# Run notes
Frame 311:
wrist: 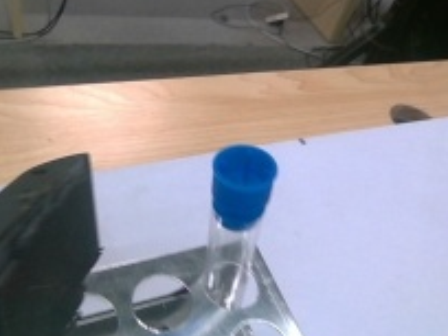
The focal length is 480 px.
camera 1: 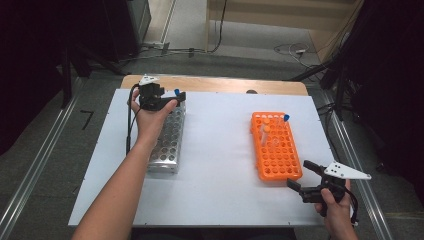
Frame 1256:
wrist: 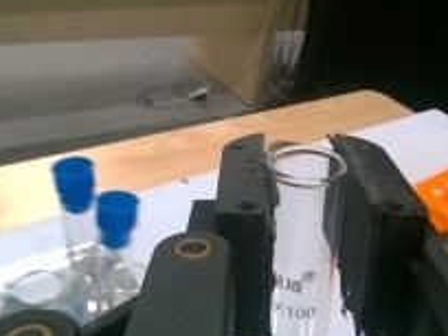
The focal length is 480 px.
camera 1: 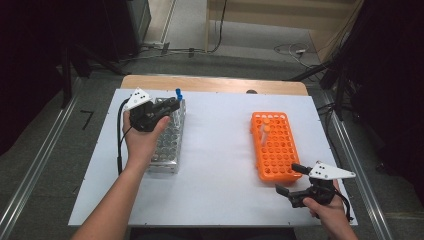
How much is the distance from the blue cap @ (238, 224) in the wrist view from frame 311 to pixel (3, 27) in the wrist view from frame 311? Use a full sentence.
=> Measured point to point, the blue cap @ (238, 224) in the wrist view from frame 311 and pixel (3, 27) in the wrist view from frame 311 are 156.8 cm apart.
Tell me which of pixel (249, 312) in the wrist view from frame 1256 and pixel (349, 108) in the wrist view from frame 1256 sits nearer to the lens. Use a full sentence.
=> Depth-wise, of pixel (249, 312) in the wrist view from frame 1256 and pixel (349, 108) in the wrist view from frame 1256, the nearer is pixel (249, 312) in the wrist view from frame 1256.
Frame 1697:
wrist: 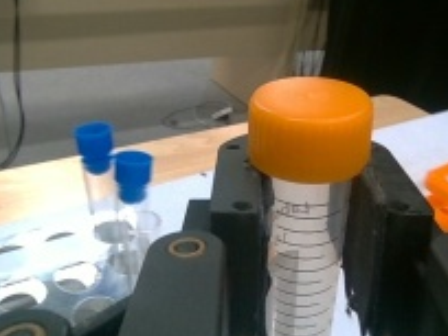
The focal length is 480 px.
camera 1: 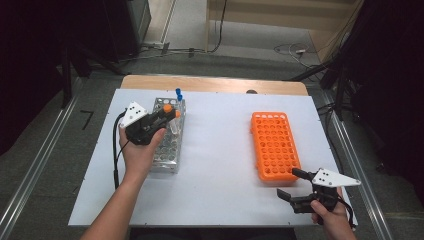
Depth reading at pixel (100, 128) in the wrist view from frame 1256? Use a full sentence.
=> The range from the camera to pixel (100, 128) in the wrist view from frame 1256 is 173.0 cm.
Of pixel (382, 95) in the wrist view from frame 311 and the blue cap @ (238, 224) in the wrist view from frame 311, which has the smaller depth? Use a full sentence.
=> Looking at pixel (382, 95) in the wrist view from frame 311 and the blue cap @ (238, 224) in the wrist view from frame 311, the camera sits closer to the blue cap @ (238, 224) in the wrist view from frame 311.
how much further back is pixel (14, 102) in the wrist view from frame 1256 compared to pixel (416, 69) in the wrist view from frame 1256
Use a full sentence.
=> With pixel (416, 69) in the wrist view from frame 1256 set to zero depth, pixel (14, 102) in the wrist view from frame 1256 sits at 46.2 cm.
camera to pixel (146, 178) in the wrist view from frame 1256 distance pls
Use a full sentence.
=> In camera coordinates, pixel (146, 178) in the wrist view from frame 1256 has a depth of 43.8 cm.
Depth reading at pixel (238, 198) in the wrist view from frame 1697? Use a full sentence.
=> The depth of pixel (238, 198) in the wrist view from frame 1697 is 8.6 cm.
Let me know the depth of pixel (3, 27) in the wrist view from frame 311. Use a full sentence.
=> The camera sees pixel (3, 27) in the wrist view from frame 311 at a depth of 147.6 cm.
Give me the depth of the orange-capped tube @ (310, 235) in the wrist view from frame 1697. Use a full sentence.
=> Judging by eye, the orange-capped tube @ (310, 235) in the wrist view from frame 1697 is 9.7 cm from the camera.
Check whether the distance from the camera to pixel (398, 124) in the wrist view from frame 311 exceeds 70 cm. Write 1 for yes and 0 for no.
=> 0
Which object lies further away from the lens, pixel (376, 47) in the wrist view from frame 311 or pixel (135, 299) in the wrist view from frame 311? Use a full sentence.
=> Out of pixel (376, 47) in the wrist view from frame 311 and pixel (135, 299) in the wrist view from frame 311, the one further from the camera is pixel (376, 47) in the wrist view from frame 311.
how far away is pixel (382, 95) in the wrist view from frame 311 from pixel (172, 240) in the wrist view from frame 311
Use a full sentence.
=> A straight line from pixel (172, 240) in the wrist view from frame 311 to pixel (382, 95) in the wrist view from frame 311 would be 28.5 cm long.
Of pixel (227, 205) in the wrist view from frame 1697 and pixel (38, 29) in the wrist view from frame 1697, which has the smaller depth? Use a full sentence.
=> Comparing pixel (227, 205) in the wrist view from frame 1697 and pixel (38, 29) in the wrist view from frame 1697, the smaller distance from the camera belongs to pixel (227, 205) in the wrist view from frame 1697.
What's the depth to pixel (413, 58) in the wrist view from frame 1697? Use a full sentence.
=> The distance between the camera and pixel (413, 58) in the wrist view from frame 1697 comes out to 137.9 cm.
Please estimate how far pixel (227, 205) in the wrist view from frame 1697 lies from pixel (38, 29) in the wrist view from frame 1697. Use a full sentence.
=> Measured in 3D, the distance from pixel (227, 205) in the wrist view from frame 1697 to pixel (38, 29) in the wrist view from frame 1697 is 149.8 cm.
